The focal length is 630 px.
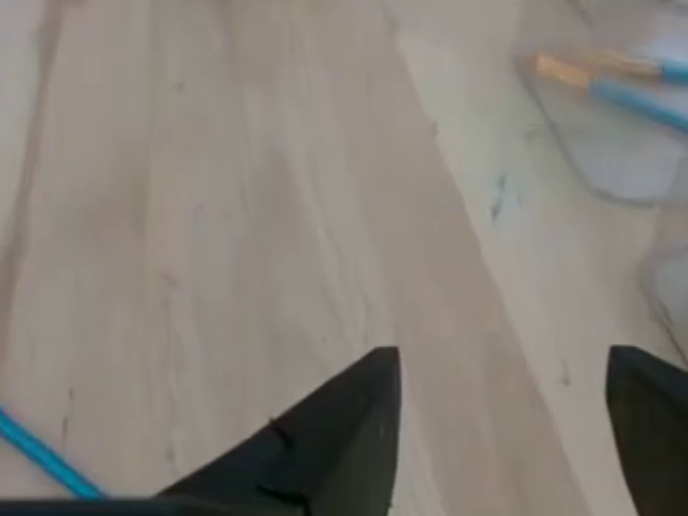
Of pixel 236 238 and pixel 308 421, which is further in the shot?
pixel 236 238

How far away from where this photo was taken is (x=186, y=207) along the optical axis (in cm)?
29.4

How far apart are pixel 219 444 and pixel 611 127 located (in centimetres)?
25.8

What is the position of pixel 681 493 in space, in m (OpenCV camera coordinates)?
(0.043, 0.030, 0.074)

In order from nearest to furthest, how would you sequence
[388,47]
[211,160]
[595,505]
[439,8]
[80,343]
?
[595,505], [80,343], [211,160], [388,47], [439,8]

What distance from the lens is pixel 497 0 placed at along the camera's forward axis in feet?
1.40

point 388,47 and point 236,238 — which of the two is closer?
point 236,238

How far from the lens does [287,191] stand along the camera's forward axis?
0.30 metres

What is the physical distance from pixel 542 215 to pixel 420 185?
0.06 meters

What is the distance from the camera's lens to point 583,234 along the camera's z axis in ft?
0.93

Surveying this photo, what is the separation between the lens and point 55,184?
0.30 metres

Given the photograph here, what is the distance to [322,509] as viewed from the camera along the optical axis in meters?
0.06

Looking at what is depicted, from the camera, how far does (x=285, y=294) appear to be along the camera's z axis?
0.26 meters

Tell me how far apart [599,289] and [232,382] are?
0.16m

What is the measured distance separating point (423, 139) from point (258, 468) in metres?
0.28

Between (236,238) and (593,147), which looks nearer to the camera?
(236,238)

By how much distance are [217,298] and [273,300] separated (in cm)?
2.2

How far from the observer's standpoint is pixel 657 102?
35.0 centimetres

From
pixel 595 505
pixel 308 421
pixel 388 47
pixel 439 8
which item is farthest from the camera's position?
pixel 439 8

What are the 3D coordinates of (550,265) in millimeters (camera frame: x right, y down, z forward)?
(92, 3, 271)

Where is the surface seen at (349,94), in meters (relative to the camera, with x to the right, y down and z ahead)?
(0.004, -0.090, 0.351)

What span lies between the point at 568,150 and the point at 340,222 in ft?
0.43

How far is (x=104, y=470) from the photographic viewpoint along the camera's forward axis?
0.22m
